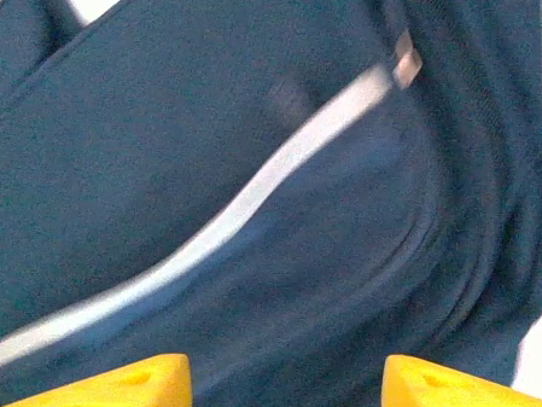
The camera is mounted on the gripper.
How far back from the lens is pixel (316, 204)?
16.9 cm
How far away from the viewer does pixel (262, 25) sit?
18.3 cm
Tell me if pixel (39, 263) is beyond 10 cm from the camera. (yes/no)
yes
camera to pixel (123, 273) distance pls
21.1 cm
Is pixel (120, 184) nearer to the camera than pixel (362, 273), or the other way round?
pixel (362, 273)
I want to know how far pixel (243, 75) is from the camera.
18.8 cm
